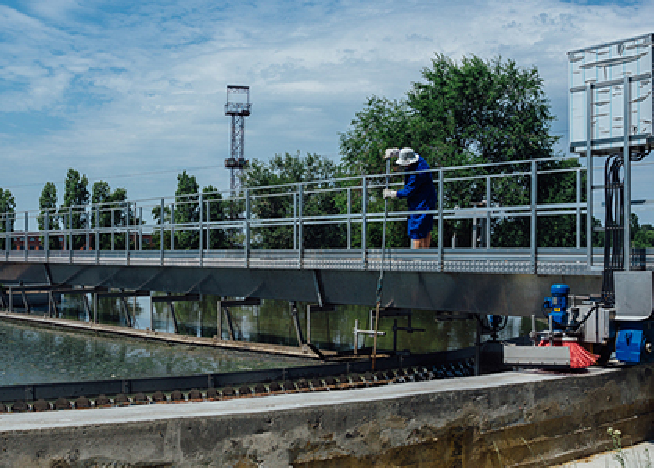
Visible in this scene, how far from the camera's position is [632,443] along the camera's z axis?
8.04 m

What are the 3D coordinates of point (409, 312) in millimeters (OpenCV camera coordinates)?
(1808, 1749, 15350)

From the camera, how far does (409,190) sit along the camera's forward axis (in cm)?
1224

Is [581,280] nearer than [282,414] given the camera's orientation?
No

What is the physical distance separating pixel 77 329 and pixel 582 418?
20591 mm

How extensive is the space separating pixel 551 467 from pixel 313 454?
9.77ft

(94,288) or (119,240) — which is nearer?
(94,288)

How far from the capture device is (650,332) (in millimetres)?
8271

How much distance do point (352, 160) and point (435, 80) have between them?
776cm

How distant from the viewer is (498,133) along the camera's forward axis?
3381 centimetres

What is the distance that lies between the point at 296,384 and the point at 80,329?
47.4 ft

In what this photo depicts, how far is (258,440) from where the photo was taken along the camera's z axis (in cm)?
503

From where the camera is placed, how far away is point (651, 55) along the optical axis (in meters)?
8.25

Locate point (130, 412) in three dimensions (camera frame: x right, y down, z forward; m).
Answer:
(-1.47, 1.33, 4.94)

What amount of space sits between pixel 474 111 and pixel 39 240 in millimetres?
23190

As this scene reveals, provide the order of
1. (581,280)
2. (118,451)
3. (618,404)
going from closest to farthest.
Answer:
(118,451) → (618,404) → (581,280)

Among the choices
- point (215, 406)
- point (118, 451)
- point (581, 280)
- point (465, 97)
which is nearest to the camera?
point (118, 451)

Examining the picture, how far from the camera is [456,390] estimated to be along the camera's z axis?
20.4ft

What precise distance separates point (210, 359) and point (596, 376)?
39.4ft

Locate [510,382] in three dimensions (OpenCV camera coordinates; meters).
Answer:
(1.75, 1.43, 6.70)

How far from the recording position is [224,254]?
17706 millimetres

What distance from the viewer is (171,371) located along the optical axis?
16089 mm

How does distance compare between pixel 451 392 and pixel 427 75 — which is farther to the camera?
pixel 427 75
